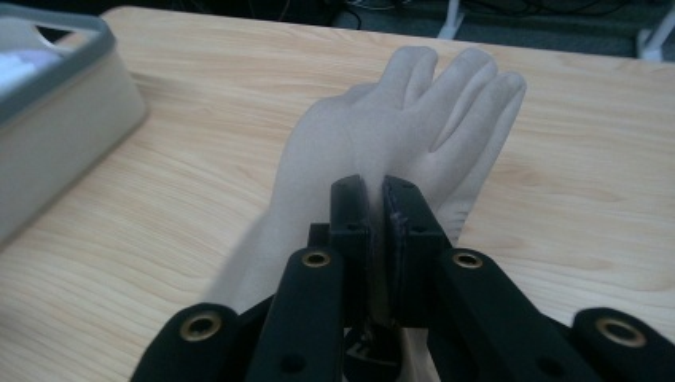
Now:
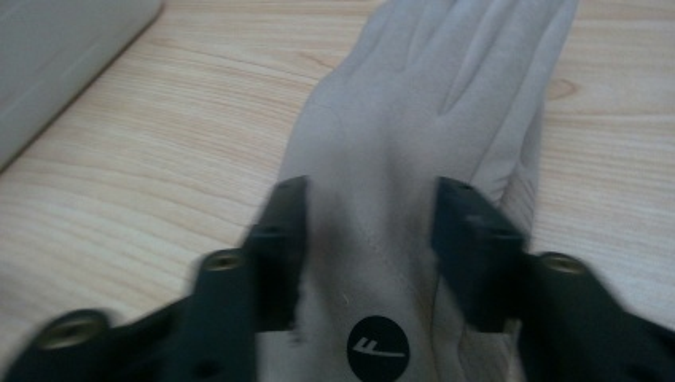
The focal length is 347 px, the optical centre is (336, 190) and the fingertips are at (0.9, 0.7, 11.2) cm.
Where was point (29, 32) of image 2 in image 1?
[50, 145]
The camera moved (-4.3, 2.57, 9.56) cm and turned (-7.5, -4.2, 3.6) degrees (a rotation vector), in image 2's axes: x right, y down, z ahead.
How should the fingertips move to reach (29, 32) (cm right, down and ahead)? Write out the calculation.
In image 1: (50, 145)
Lens distortion: small
With the camera's turn undone = (50, 145) rotated by (7.5, 4.2, -3.6) degrees = (81, 119)
Parallax in y = 119 − 32 = 87 px
Pixels from centre = 119 − 190 = -71 px
Depth = (focal length × move down − pixels from centre × move ahead) ÷ parallax = (347 × 2.57 − (-71) × 9.56) ÷ 87 = (891.79 − (-678.76)) ÷ 87 = 1570.55 ÷ 87 = 18.1 cm
Right of the camera ≈ -16.2 cm
Down from the camera ≈ -8.3 cm
Offset = (right, down, depth) − fingertips = (-16.2, -8.3, 18.1) − (0.9, 0.7, 11.2) = (-17.1, -9.0, 6.9) cm
Would the fingertips close on that exact spot? no
